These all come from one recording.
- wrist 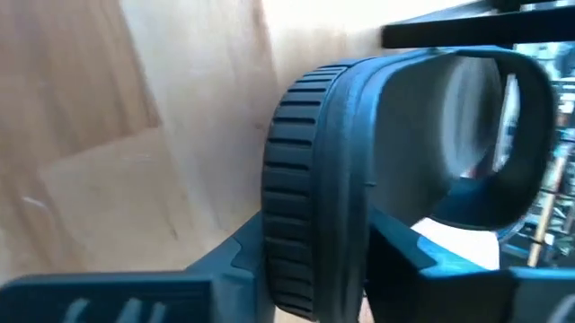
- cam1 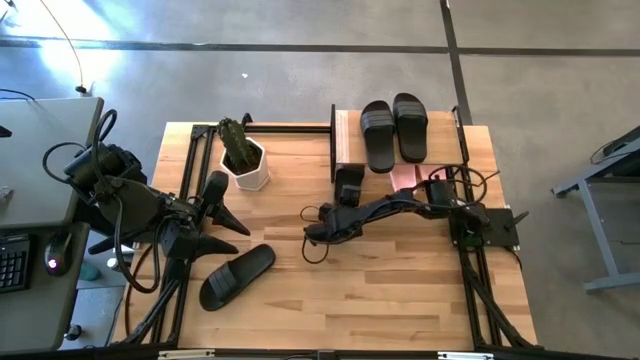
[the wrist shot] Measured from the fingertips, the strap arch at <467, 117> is 15 centimetres away.
